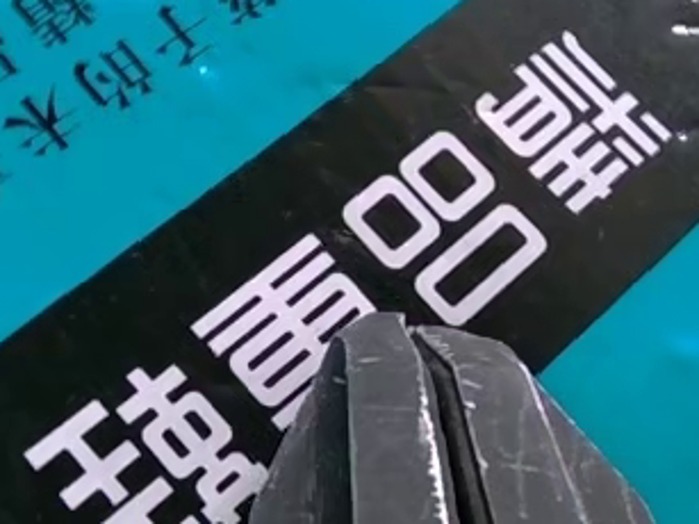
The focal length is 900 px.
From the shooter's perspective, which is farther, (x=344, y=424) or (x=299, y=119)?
(x=299, y=119)

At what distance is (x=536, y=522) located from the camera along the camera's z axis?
2.40 inches

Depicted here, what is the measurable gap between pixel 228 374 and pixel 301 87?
37 millimetres

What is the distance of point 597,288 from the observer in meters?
0.11

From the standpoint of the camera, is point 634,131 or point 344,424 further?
point 634,131

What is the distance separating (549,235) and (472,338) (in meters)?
0.02

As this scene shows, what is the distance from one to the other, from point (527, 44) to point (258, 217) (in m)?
0.04

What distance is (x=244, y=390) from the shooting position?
9.7cm

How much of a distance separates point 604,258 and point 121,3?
0.217 feet

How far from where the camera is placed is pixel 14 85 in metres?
0.11

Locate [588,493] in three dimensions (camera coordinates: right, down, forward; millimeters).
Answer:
(18, 17, 65)

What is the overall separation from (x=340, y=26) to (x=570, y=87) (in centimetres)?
3.0

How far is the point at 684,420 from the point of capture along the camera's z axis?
101mm

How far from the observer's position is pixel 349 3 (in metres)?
0.12

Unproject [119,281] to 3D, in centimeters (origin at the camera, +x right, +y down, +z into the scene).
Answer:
(-2.5, 0.2, 9.9)

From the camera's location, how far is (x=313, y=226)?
0.342ft

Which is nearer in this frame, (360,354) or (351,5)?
(360,354)

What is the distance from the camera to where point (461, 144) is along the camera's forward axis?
110 millimetres

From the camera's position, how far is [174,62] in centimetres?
11.0

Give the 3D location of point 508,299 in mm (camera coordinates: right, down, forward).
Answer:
(18, 4, 104)
